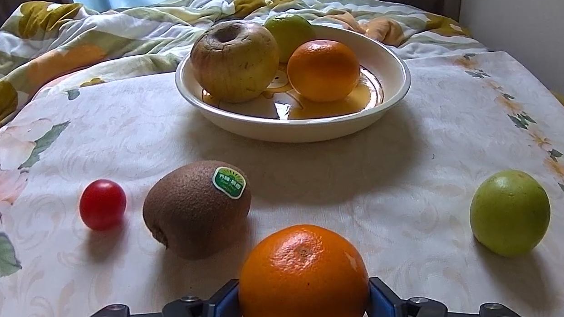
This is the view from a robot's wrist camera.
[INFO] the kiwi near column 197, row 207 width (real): 6 cm
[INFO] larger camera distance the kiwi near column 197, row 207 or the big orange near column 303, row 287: The kiwi
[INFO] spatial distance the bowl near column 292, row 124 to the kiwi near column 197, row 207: 8 cm
